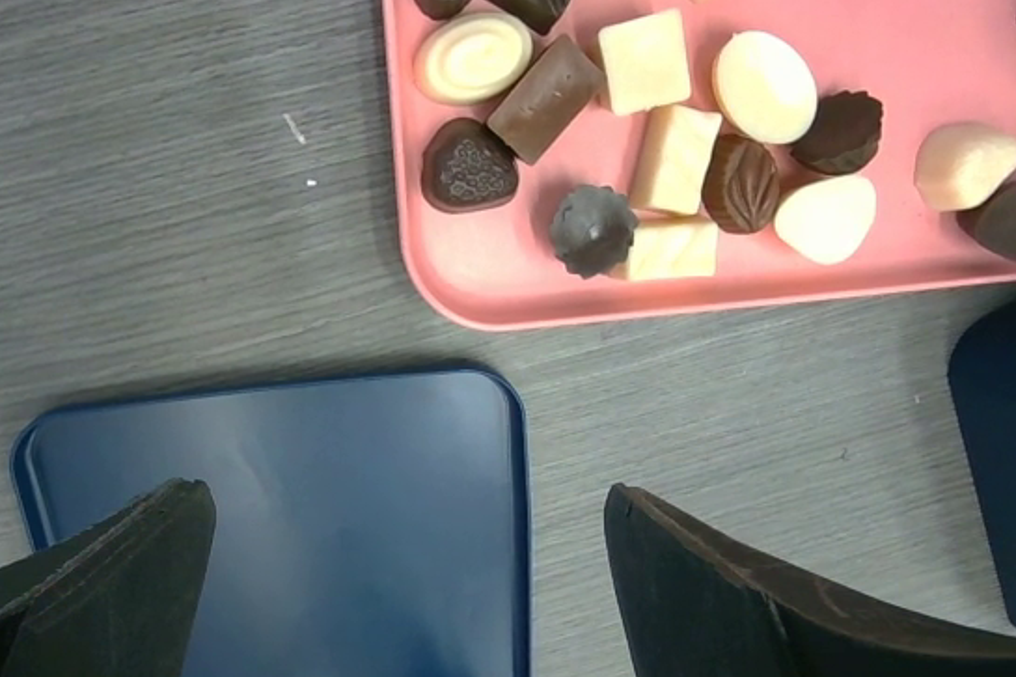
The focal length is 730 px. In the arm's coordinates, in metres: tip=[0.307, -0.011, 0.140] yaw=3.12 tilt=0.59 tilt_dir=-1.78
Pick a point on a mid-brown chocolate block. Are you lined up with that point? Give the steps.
Mid-brown chocolate block: at (563, 81)
Where the gripper would land: (368, 354)
Error right in the picture ≈ 0.061 m
Error up in the picture ≈ 0.090 m
Picture right, in the arm's axes = (cos(yaw), sin(yaw)) = (cos(3.12), sin(3.12)) = (-1.000, 0.022)
Picture up, in the arm's axes = (-sin(yaw), cos(yaw)) = (-0.022, -1.000)
Move = error right × picture right + error up × picture up = 0.061 × (-1.000, 0.022) + 0.090 × (-0.022, -1.000) = (-0.063, -0.089) m
Target = tip + move = (0.307, -0.011) + (-0.063, -0.089) = (0.244, -0.100) m
Length of the move = √((-0.063)² + (-0.089)²) = 0.109 m
Lined up (within 0.02 m)? 0.109 ≥ 0.02, so no
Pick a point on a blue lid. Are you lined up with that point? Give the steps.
Blue lid: at (360, 636)
Where the gripper would land: (368, 354)
Error right in the picture ≈ -0.005 m
Error up in the picture ≈ -0.124 m
Picture right, in the arm's axes = (cos(yaw), sin(yaw)) = (cos(3.12), sin(3.12)) = (-1.000, 0.022)
Picture up, in the arm's axes = (-sin(yaw), cos(yaw)) = (-0.022, -1.000)
Move = error right × picture right + error up × picture up = -0.005 × (-1.000, 0.022) + (-0.124) × (-0.022, -1.000) = (0.008, 0.124) m
Target = tip + move = (0.307, -0.011) + (0.008, 0.124) = (0.315, 0.113) m
Length of the move = √(0.008² + 0.124²) = 0.124 m
Lined up (within 0.02 m)? 0.124 ≥ 0.02, so no
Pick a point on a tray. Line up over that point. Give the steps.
Tray: at (916, 30)
Where the gripper would land: (368, 354)
Error right in the picture ≈ 0.194 m
Error up in the picture ≈ 0.112 m
Picture right, in the arm's axes = (cos(yaw), sin(yaw)) = (cos(3.12), sin(3.12)) = (-1.000, 0.022)
Picture up, in the arm's axes = (-sin(yaw), cos(yaw)) = (-0.022, -1.000)
Move = error right × picture right + error up × picture up = 0.194 × (-1.000, 0.022) + 0.112 × (-0.022, -1.000) = (-0.196, -0.108) m
Target = tip + move = (0.307, -0.011) + (-0.196, -0.108) = (0.111, -0.119) m
Length of the move = √((-0.196)² + (-0.108)²) = 0.224 m
Lined up already (within 0.02 m)? 0.224 ≥ 0.02, so no
